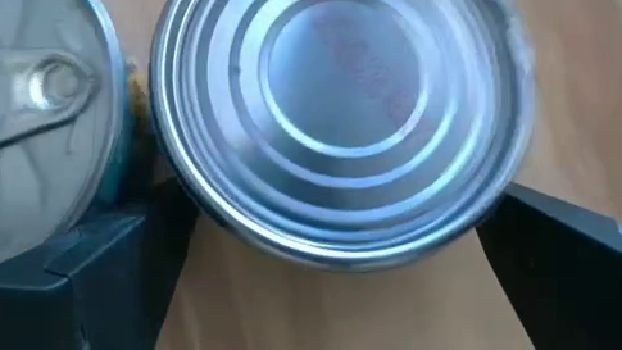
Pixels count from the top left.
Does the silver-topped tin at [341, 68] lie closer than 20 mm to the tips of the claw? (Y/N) N
